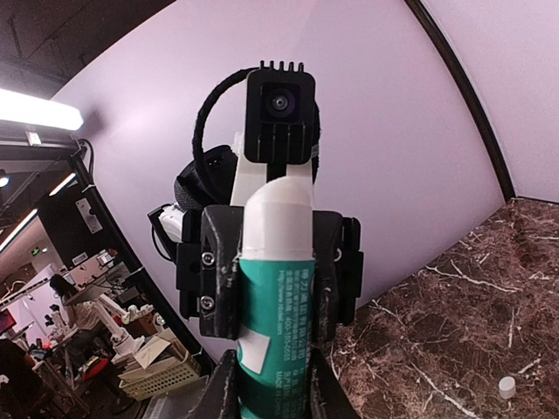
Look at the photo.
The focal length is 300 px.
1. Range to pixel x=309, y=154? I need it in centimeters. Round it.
16 centimeters
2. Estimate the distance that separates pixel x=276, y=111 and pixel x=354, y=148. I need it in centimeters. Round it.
58 centimeters
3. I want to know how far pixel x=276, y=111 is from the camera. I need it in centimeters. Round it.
15 centimeters
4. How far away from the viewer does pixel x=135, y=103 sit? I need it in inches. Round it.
26 inches
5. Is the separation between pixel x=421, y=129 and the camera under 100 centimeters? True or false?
True
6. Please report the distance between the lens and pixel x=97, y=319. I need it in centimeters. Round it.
272 centimeters
